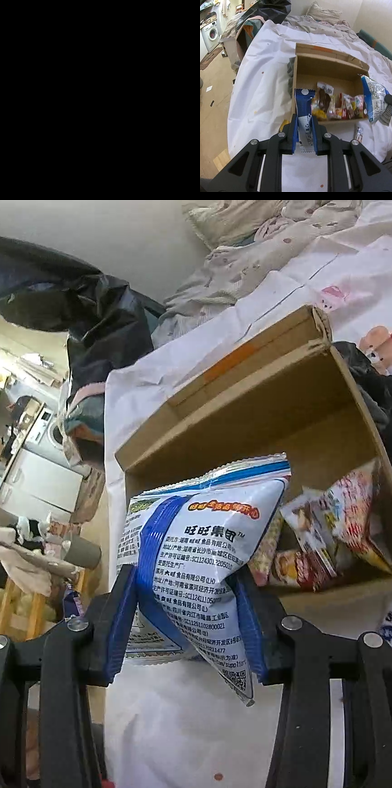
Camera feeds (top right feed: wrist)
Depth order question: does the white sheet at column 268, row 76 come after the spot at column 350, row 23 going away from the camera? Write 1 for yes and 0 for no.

0

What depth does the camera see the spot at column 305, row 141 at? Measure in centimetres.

It's roughly 10.7 centimetres from the lens.

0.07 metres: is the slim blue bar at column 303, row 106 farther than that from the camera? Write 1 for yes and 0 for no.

1

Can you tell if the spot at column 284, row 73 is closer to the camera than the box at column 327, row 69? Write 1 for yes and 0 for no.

0

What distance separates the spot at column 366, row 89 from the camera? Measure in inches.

It's 6.3 inches away.

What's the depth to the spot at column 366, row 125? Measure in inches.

Around 10.9 inches.

